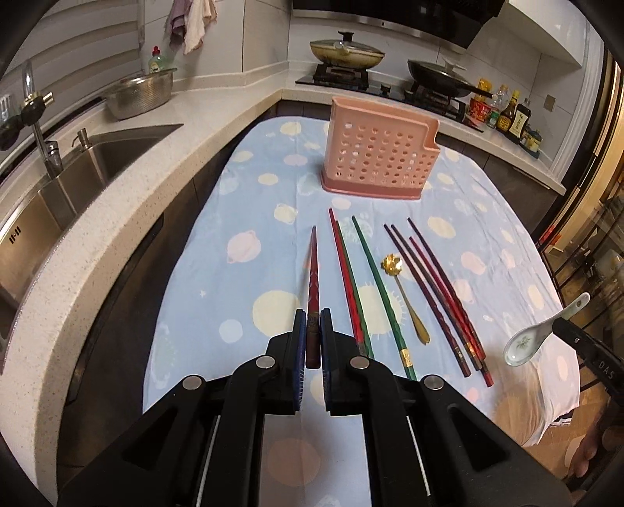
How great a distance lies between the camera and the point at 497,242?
355 millimetres

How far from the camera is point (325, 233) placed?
31.6cm

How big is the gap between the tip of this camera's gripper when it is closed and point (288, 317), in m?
0.113

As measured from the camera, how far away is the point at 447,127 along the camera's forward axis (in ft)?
2.097

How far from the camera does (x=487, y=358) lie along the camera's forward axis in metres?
0.217

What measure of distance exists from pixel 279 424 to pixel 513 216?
635 mm

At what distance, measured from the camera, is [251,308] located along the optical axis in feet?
0.783

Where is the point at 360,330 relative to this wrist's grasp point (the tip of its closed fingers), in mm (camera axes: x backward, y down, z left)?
(-101, 44, -48)

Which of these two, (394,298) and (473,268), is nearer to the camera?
(394,298)

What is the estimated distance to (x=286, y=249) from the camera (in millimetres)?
292

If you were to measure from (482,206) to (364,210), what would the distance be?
30.7cm

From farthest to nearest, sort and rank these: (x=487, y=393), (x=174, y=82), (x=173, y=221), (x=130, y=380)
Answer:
(x=174, y=82) > (x=173, y=221) > (x=130, y=380) > (x=487, y=393)

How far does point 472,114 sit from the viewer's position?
0.877 m

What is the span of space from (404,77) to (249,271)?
130.6cm

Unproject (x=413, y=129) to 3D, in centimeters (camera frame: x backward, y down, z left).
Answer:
(-28.8, -17.7, -14.4)

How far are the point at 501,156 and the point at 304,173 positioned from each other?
31.37 inches

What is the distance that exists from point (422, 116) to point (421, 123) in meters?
0.072

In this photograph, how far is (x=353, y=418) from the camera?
177 millimetres

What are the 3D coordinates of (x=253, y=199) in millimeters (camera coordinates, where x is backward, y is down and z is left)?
(-344, -80, 88)

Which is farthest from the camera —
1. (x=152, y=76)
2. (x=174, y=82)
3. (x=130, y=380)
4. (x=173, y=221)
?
(x=174, y=82)

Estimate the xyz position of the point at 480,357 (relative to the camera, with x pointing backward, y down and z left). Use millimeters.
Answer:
(-216, 126, -201)

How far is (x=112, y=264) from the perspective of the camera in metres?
0.201

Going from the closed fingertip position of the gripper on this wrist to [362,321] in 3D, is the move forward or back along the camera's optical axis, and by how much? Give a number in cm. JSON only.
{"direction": "forward", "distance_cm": 10.7}

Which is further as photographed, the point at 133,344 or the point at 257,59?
the point at 257,59

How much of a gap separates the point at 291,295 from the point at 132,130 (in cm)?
58.2

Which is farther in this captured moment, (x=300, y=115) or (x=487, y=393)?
(x=300, y=115)

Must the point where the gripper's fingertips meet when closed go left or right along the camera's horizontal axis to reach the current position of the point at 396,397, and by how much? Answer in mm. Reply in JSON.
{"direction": "right", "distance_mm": 23}
